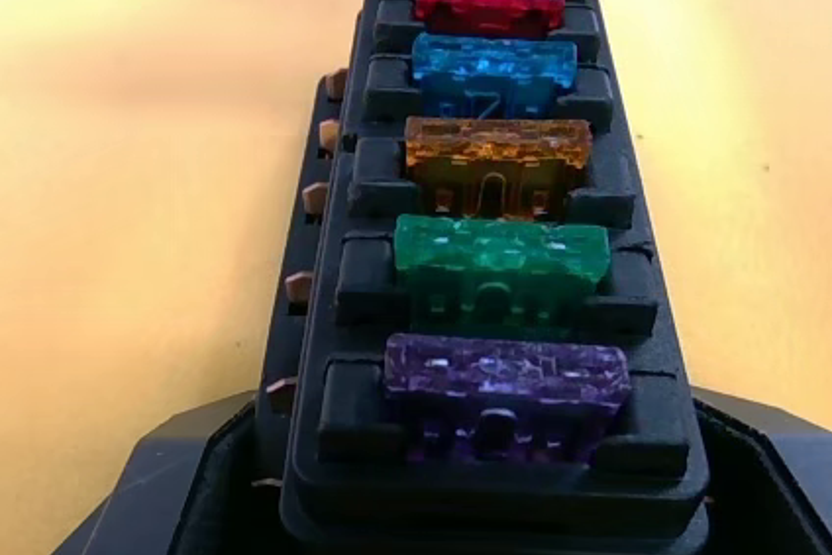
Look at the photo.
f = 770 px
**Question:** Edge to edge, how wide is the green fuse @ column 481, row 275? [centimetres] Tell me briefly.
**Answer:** About 1.1 cm.

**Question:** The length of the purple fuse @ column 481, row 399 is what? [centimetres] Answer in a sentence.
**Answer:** I'd put the purple fuse @ column 481, row 399 at 2.0 cm.

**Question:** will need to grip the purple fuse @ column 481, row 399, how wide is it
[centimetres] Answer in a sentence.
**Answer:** I'd put it at 1.0 cm.

